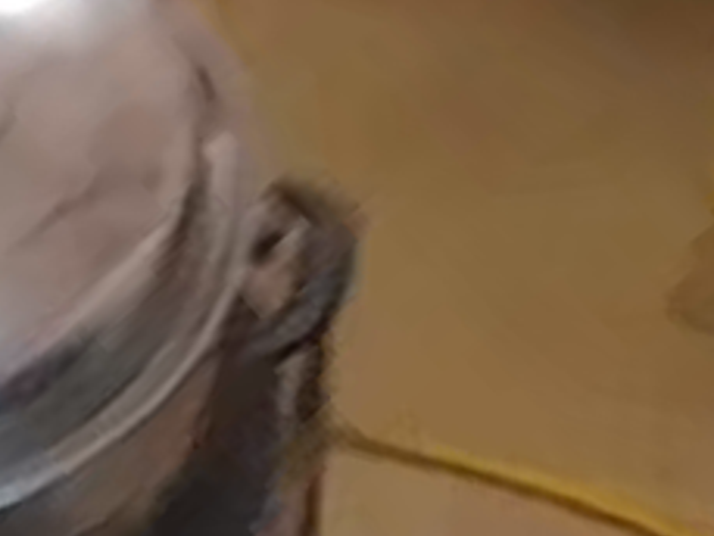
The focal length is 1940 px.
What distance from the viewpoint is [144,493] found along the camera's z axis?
2.483ft

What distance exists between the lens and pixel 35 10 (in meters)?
0.732

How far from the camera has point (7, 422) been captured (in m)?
0.706

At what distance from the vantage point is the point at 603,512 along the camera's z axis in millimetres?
1550

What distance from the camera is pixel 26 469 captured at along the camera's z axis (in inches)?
27.88

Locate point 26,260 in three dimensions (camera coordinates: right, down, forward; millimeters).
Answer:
(-122, -3, 708)

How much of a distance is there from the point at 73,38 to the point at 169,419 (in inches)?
5.95

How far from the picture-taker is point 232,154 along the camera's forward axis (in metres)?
0.766

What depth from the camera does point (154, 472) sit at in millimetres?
752

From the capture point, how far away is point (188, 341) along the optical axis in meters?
0.733

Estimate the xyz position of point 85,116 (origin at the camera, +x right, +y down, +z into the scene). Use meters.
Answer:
(-0.104, -0.058, 0.740)

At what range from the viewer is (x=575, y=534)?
151.8 centimetres

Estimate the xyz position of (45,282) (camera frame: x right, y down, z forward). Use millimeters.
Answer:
(-115, 5, 711)
